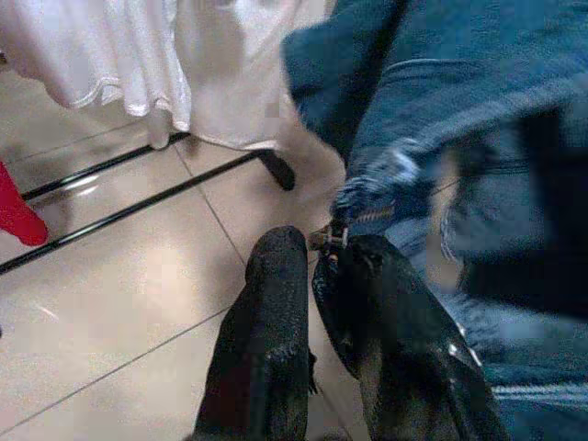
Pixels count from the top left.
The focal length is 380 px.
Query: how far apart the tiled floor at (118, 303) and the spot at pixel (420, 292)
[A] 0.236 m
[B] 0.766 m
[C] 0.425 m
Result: [B] 0.766 m
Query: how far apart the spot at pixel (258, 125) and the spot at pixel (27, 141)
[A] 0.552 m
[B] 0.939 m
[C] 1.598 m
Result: [A] 0.552 m
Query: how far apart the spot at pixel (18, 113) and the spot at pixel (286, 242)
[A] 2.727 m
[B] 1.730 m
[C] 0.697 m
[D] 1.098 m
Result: [D] 1.098 m
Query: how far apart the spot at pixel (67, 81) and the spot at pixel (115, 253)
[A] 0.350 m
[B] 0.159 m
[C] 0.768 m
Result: [A] 0.350 m
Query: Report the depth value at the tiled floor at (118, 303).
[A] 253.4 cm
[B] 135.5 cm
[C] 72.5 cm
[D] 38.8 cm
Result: [C] 72.5 cm
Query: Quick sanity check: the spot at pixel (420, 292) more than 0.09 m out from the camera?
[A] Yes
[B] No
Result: [B] No
